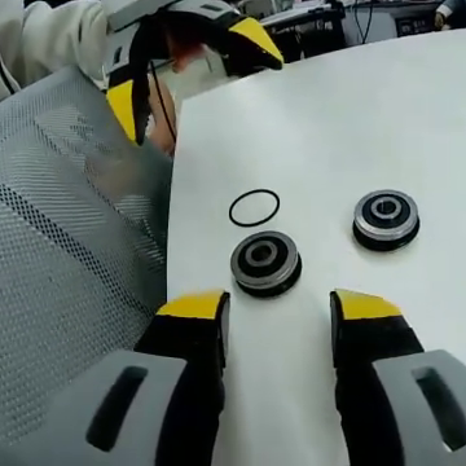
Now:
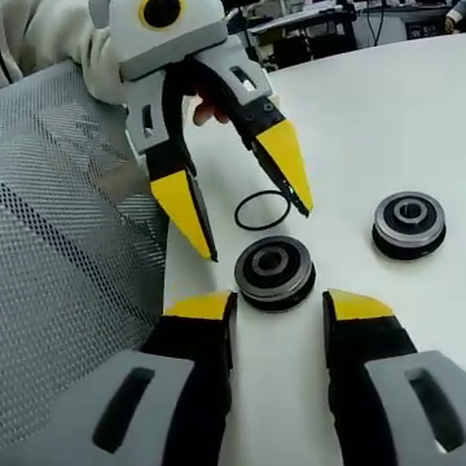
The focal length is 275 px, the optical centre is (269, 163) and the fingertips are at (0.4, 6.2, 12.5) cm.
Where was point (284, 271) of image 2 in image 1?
[273, 262]
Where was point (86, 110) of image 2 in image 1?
[81, 112]
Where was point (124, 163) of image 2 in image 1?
[120, 163]
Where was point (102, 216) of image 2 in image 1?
[103, 217]
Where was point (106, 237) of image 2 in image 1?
[108, 237]
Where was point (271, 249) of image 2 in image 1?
[262, 242]
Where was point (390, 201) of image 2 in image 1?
[368, 199]
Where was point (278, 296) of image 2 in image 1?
[268, 284]
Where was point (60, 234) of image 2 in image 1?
[69, 237]
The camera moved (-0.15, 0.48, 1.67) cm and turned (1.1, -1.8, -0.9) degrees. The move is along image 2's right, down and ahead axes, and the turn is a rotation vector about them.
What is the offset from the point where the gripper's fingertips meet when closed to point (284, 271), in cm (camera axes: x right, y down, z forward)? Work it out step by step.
Match in image 1: (273, 262)
Lens distortion: small
Corrected for the turn = (273, 262) rotated by (-1.1, 1.8, 0.9) degrees = (280, 268)
Shift in x = 280 − 284 = -4 px, too small to triangulate
Depth by eye ≈ 13.1 cm
Right of the camera ≈ 0.7 cm
Down from the camera ≈ 5.4 cm
From the fingertips = (right, down, depth) − fingertips = (0.7, 5.4, 13.1) − (0.4, 6.2, 12.5) = (0.3, -0.8, 0.6) cm
Between the fingers? maybe
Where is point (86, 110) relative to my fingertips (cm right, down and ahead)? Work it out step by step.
Match in image 1: (81, 112)
Lens distortion: too large to triangulate
Depth by eye ≈ 23.6 cm
Right of the camera ≈ -19.1 cm
Down from the camera ≈ -5.6 cm
From the fingertips = (right, down, depth) − fingertips = (-19.1, -5.6, 23.6) − (0.4, 6.2, 12.5) = (-19.5, -11.8, 11.1) cm
Between the fingers? no
